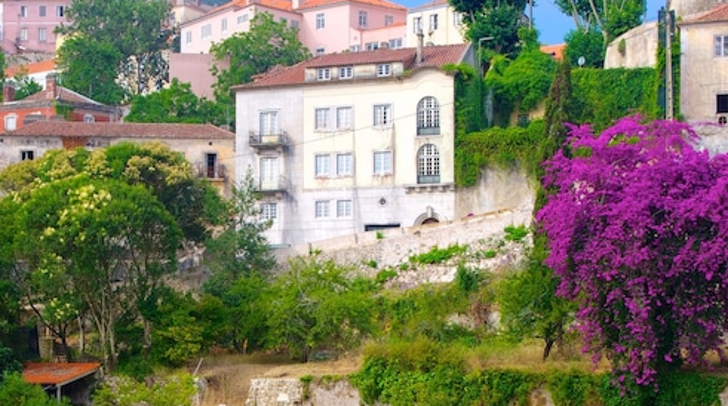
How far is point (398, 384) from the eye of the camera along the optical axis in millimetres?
35166

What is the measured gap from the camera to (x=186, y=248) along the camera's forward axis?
48217 mm

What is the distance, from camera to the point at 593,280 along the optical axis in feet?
104

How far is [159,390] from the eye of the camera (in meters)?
36.1

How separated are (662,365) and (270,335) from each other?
511 inches

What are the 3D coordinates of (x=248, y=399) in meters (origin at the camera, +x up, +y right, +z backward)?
(-5.73, -3.37, -38.34)

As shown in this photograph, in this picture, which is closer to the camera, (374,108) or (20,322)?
(20,322)

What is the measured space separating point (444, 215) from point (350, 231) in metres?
3.83

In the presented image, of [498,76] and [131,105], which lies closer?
[498,76]

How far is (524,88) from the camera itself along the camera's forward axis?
54096mm

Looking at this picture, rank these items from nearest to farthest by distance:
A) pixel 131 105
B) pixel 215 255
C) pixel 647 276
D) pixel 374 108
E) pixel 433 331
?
pixel 647 276 → pixel 433 331 → pixel 215 255 → pixel 374 108 → pixel 131 105

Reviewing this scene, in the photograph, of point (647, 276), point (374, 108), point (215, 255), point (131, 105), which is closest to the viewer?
point (647, 276)

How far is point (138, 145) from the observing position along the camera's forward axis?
51.1m

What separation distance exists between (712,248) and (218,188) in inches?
1106

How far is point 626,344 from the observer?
31.4 m

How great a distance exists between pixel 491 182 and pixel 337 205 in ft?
20.6

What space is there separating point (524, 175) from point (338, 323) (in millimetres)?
12505

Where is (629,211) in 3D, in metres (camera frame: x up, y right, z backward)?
(-0.20, 6.08, -31.18)

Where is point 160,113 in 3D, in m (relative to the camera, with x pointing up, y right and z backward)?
(4.62, -10.43, -67.72)

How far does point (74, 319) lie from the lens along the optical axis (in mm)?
43312

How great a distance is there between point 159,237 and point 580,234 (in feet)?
51.2

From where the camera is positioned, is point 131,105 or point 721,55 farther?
point 131,105

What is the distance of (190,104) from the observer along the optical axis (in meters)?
68.4
